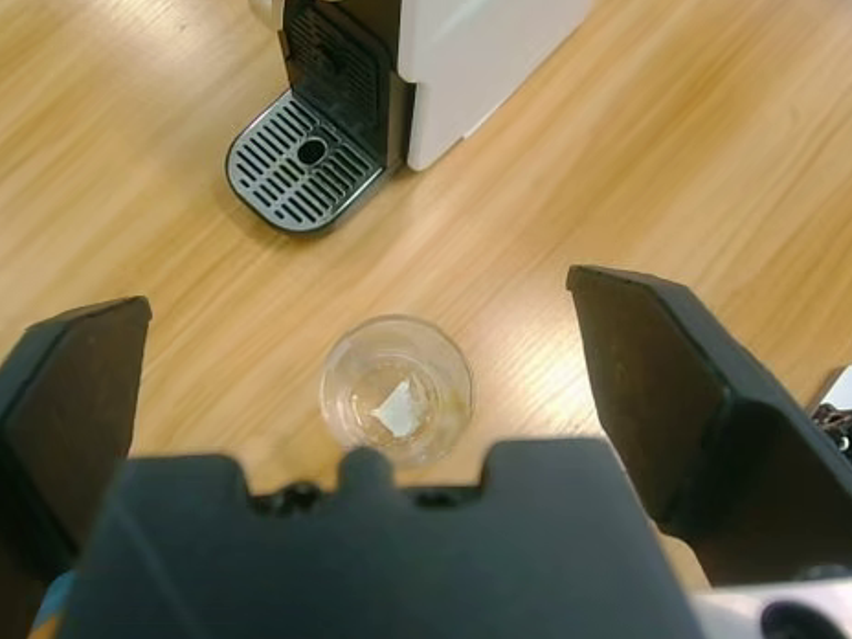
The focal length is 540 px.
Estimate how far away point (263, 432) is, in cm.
32.9
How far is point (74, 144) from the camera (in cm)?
37.3
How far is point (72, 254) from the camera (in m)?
0.355
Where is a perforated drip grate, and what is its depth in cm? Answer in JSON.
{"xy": [298, 171], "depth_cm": 34.0}
